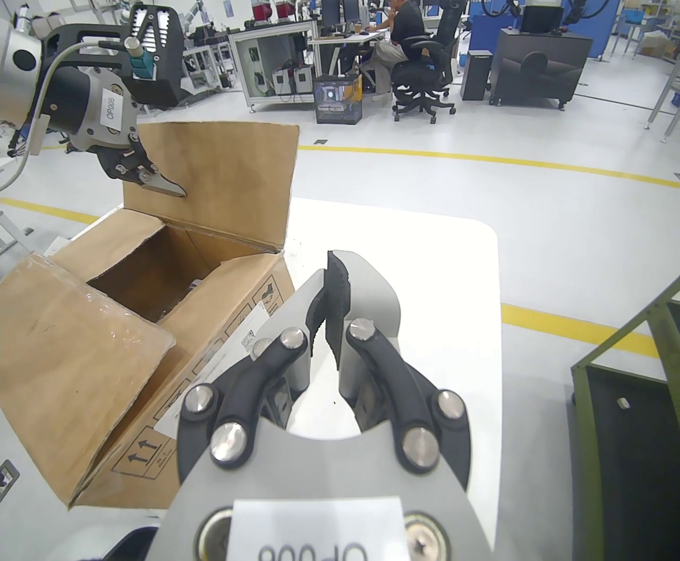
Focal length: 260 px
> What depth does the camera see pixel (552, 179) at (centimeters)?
168.0
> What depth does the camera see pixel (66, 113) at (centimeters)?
20.3
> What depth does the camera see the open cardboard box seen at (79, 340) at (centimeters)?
20.4
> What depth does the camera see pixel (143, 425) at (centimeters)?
18.4
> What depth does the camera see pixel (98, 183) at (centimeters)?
231.8
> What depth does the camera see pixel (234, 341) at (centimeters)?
25.3
